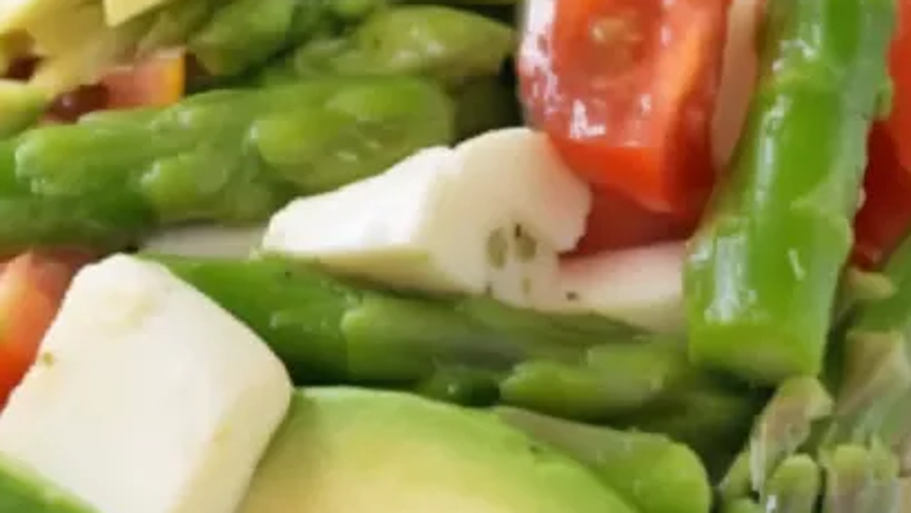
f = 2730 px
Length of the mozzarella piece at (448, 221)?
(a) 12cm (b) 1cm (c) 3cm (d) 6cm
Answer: c
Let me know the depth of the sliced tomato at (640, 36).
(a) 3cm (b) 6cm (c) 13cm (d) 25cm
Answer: d
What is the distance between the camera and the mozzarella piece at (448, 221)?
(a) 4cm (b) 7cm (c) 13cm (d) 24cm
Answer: d
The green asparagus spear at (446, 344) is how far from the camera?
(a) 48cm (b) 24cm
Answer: b
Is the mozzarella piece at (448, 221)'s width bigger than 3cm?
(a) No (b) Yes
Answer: a
